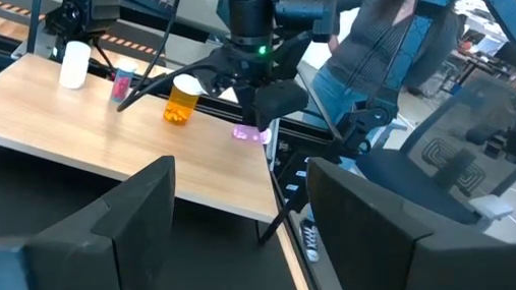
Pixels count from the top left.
Prompt: What's the physical length of the white bottle at (77, 49)?
A: 1.1 centimeters B: 3.6 centimeters C: 2.0 centimeters D: 6.5 centimeters
Response: D

Prompt: How far is the white bottle at (77, 49) away from the white cap at (185, 82)?
A: 15.5 centimeters B: 9.0 centimeters
Response: A

Prompt: What's the camera depth reading for the white bottle at (77, 49)?
A: 44.7 centimeters B: 21.7 centimeters C: 92.0 centimeters
Response: A

